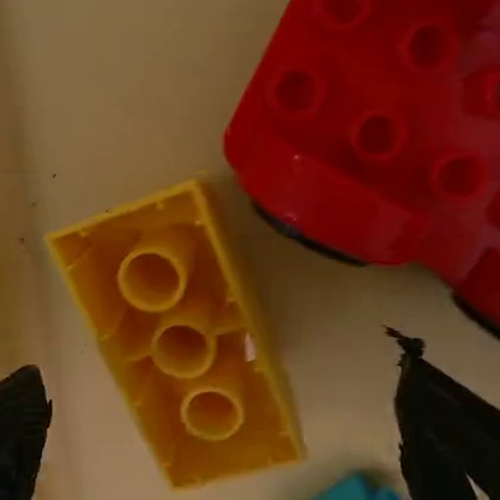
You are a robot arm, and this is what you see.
Operator: Is the robot's tool lined up with the yellow brick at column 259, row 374, allowing 2 cm of error? Write 1 for yes and 0 for no.
Robot: 1
